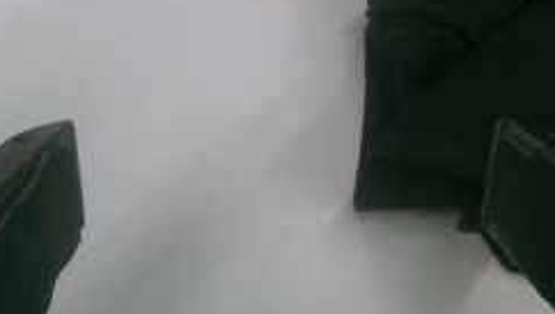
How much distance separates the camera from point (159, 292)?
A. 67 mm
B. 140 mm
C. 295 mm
B
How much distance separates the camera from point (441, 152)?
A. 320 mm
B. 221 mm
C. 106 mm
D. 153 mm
D
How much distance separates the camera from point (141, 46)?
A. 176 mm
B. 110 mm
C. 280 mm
A
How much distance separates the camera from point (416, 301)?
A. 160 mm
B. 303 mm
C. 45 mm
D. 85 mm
A
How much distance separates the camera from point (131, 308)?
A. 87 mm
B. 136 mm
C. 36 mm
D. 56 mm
B
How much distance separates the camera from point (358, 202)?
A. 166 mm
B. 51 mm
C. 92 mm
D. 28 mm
A
